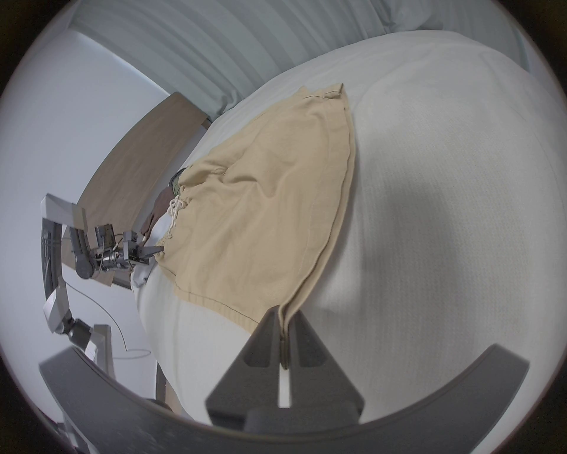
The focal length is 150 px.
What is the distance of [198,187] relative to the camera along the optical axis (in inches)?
10.77

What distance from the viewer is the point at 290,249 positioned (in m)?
0.121

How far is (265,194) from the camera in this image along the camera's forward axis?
0.161 metres

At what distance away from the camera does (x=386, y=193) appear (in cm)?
9.8

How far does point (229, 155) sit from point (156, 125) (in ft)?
3.932

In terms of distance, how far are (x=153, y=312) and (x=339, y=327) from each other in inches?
15.65

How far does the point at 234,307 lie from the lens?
129mm

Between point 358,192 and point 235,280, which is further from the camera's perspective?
point 235,280

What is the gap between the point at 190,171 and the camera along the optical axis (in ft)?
0.958

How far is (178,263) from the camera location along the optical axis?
0.233 meters

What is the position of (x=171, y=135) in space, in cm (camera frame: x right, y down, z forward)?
(-84.8, -70.1, 89.4)

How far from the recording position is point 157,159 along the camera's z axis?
2.704 feet

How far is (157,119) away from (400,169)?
1457 mm

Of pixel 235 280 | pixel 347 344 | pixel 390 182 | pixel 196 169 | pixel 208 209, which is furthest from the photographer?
pixel 196 169

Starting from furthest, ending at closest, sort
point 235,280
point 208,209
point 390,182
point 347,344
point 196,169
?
point 196,169 > point 208,209 > point 235,280 > point 390,182 > point 347,344

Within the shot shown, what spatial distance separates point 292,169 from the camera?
0.495 feet

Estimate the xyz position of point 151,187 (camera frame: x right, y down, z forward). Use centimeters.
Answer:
(-86.1, -26.1, 80.0)

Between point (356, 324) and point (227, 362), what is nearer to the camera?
point (356, 324)

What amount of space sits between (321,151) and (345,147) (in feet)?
0.079

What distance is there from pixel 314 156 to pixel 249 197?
83 millimetres

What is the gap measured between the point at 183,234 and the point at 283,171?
0.760ft

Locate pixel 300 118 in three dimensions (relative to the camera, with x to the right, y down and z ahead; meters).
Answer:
(0.020, -0.129, 0.159)

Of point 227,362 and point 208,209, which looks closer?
point 227,362
